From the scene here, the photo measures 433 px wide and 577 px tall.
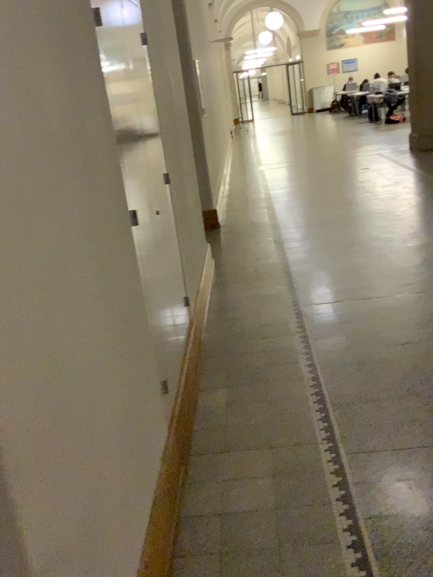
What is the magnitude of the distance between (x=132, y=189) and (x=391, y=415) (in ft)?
4.93

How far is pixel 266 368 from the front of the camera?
3.47 meters

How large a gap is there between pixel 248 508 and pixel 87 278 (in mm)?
1153

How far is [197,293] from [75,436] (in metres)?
2.36

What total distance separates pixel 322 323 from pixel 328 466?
4.88 feet

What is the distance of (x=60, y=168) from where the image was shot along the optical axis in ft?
5.11

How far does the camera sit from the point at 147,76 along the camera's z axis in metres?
2.86

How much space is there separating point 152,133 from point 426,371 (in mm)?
1780

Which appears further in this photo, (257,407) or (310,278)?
(310,278)

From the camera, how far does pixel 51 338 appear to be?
137cm

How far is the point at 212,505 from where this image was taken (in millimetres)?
2389

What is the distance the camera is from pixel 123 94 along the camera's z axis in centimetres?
269

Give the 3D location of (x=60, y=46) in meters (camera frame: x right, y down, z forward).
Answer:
(-0.43, -0.66, 1.70)

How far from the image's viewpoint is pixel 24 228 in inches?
49.4

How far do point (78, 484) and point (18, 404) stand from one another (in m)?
0.38

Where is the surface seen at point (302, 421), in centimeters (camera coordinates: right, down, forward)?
(39, 60, 289)

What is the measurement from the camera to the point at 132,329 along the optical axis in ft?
7.15

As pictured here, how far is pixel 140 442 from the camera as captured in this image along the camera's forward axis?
2.10 metres

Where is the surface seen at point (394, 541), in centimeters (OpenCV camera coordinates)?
(58, 83, 210)
